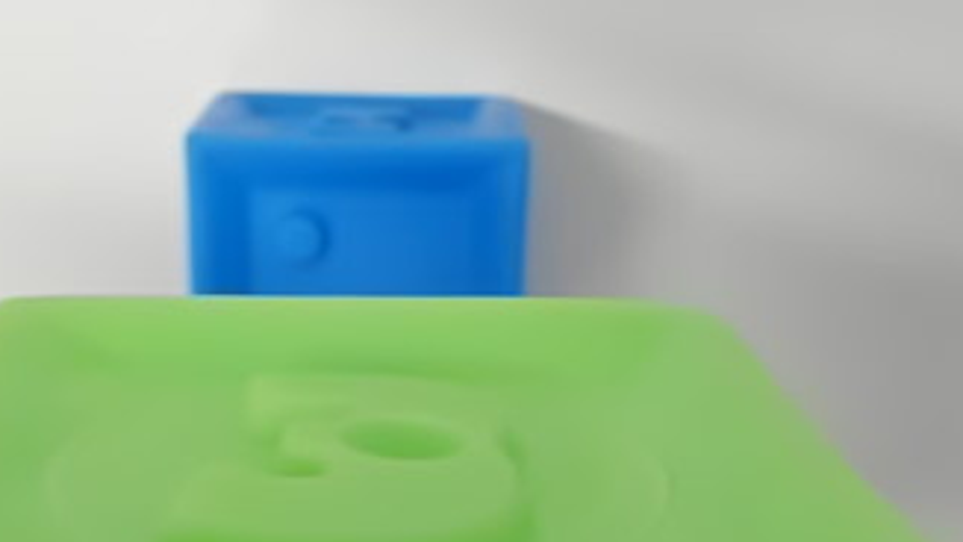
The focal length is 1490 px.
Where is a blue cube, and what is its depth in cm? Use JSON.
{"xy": [319, 192], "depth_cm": 23.2}
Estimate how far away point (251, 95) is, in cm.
27.1
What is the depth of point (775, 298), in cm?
28.4
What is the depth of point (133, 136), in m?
0.277
